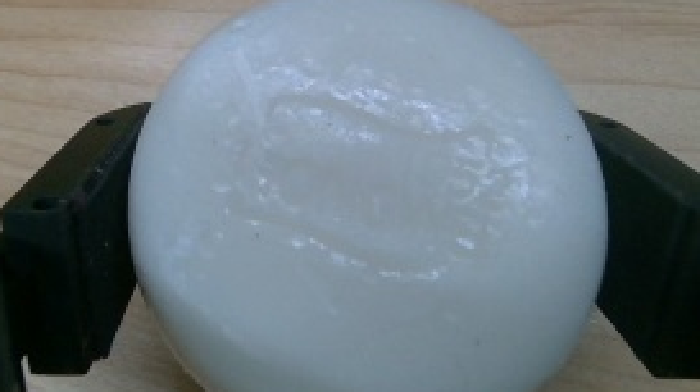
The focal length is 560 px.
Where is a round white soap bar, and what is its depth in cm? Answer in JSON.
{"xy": [367, 226], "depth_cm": 6.7}
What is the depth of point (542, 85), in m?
0.076
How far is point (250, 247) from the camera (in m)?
0.068
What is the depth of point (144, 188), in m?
0.074
